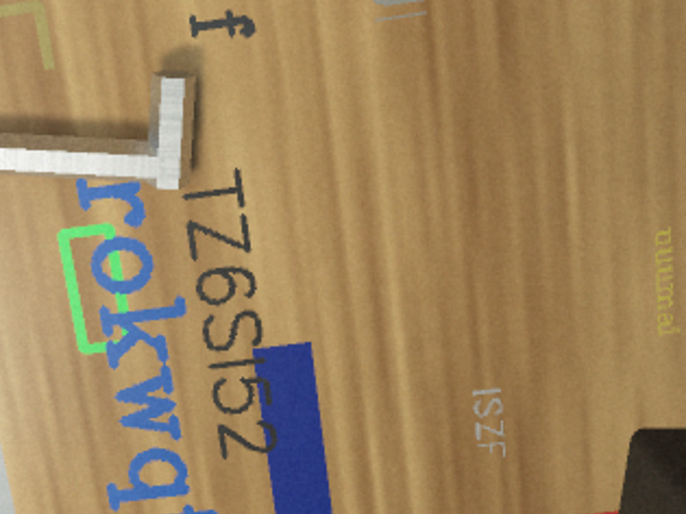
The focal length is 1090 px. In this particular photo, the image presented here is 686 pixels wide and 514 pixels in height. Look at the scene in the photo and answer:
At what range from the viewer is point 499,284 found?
0.689ft

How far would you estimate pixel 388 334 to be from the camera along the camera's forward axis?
0.692 feet

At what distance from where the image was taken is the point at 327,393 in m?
0.214

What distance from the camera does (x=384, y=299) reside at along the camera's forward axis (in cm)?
20.8

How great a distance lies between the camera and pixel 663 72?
7.85 inches

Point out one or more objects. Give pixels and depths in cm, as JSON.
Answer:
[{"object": "hex key", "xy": [77, 153], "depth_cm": 18.4}]

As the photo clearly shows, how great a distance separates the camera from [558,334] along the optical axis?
0.215 metres

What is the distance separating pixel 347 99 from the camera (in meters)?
0.194
